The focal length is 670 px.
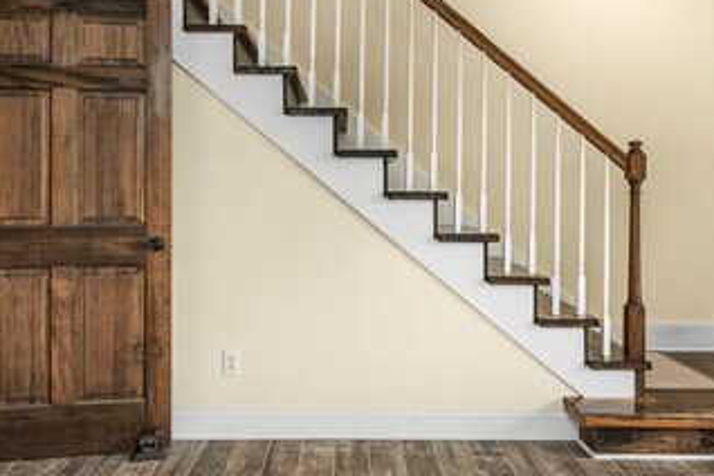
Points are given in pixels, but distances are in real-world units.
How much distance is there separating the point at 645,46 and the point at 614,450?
264cm

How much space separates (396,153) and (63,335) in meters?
1.86

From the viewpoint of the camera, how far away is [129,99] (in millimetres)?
3213

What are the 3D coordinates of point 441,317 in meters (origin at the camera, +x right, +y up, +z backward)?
(0.44, -0.40, -3.56)

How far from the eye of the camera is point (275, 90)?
11.2 ft

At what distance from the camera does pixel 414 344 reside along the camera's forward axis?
359 cm

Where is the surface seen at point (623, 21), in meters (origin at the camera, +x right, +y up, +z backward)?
(1.79, 1.47, -4.40)

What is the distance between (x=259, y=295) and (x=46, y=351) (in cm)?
105

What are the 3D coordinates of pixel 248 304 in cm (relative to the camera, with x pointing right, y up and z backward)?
(-57, -33, -357)

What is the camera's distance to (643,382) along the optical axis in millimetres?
3574

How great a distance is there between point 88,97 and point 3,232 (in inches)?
29.8

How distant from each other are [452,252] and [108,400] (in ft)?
6.07

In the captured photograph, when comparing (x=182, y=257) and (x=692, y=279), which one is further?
(x=692, y=279)

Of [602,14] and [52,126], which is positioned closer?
[52,126]

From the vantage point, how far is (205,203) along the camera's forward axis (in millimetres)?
3512

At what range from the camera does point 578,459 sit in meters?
3.36

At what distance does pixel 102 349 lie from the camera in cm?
333

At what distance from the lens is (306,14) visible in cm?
414

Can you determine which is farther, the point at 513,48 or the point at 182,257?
the point at 513,48

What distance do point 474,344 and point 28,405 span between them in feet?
7.27

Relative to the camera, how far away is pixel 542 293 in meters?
4.17
